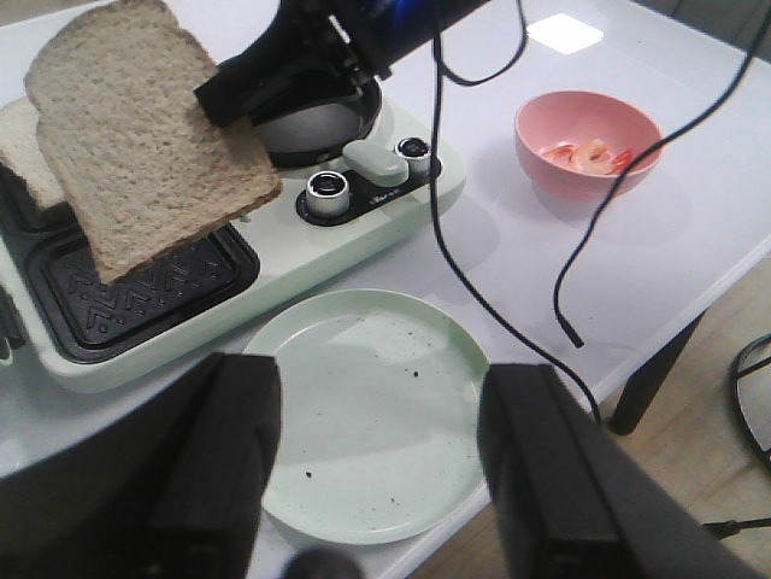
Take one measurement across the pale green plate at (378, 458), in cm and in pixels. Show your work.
Physical span ≈ 17.9 cm
Edges: (358, 289), (388, 541)
Span in the image = sqrt((388 - 358)^2 + (541 - 289)^2) = 254 px
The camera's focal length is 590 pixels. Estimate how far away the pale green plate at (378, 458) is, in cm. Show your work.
Distance = focal length * physical span / span in the image = 590 * 17.9 / 254 = 41.6 cm
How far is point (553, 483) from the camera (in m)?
0.079
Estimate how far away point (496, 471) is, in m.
0.099
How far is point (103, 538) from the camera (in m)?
0.066
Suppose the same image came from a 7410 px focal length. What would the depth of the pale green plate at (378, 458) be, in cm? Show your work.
Distance = focal length * physical span / span in the image = 7410 * 17.9 / 254 = 522.2 cm
